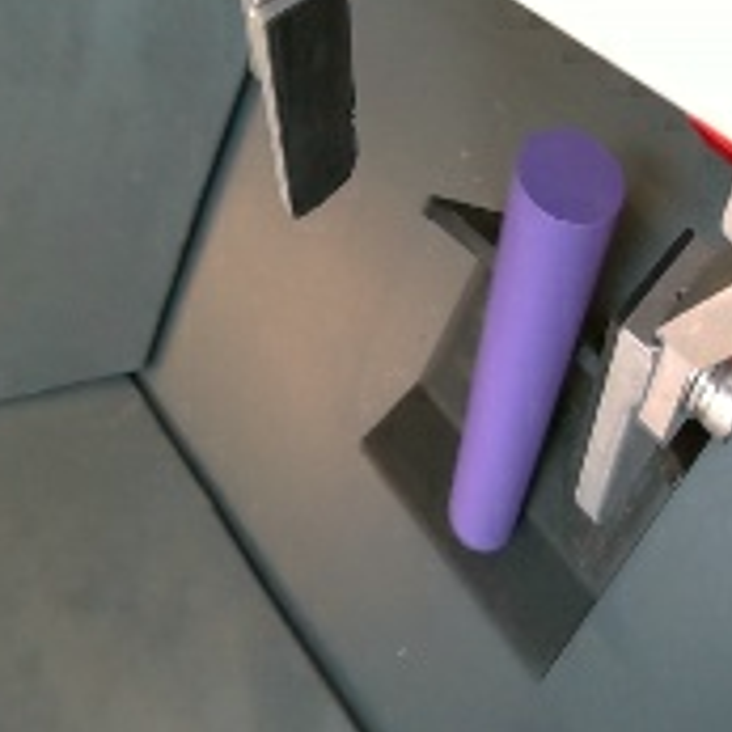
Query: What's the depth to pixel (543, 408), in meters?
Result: 0.234
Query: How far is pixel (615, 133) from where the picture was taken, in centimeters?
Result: 28.4
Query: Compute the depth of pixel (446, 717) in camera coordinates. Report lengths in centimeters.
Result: 35.0
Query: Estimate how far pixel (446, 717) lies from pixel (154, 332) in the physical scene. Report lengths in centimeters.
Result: 26.7
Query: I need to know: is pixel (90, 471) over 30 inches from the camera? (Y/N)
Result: N
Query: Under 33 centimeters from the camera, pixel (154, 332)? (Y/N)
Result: N
